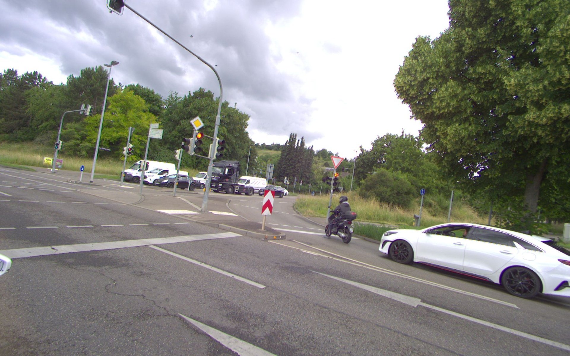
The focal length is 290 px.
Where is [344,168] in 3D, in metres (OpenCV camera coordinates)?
(11.17, -3.27, 56.31)

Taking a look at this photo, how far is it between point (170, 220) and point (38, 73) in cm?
6780

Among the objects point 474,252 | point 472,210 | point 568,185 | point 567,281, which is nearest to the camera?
point 567,281

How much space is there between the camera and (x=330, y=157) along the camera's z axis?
58.8 feet

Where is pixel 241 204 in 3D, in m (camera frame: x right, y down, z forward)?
(-3.21, 1.26, 21.01)

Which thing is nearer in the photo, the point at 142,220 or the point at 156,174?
the point at 142,220

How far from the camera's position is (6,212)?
23.3 ft

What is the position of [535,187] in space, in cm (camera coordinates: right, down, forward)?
(867, 5, 1021)

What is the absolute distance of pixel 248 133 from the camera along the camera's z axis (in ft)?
206

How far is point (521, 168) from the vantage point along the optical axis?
10.2m

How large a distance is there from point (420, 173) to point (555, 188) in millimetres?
22509

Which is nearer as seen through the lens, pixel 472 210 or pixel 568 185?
pixel 568 185

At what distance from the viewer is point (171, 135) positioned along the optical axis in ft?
181

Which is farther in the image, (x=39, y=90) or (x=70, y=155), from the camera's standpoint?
(x=39, y=90)

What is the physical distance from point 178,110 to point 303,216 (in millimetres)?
45566

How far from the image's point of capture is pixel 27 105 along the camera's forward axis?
2193 inches

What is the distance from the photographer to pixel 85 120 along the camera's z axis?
45.7 m

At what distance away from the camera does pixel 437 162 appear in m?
12.3

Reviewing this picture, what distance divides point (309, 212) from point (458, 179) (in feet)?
36.0

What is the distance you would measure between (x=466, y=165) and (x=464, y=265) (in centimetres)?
762

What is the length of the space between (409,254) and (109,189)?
1791 cm

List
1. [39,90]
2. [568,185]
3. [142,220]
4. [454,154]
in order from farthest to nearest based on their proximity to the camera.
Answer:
[39,90], [454,154], [568,185], [142,220]

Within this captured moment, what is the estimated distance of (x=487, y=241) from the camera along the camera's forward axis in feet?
23.1
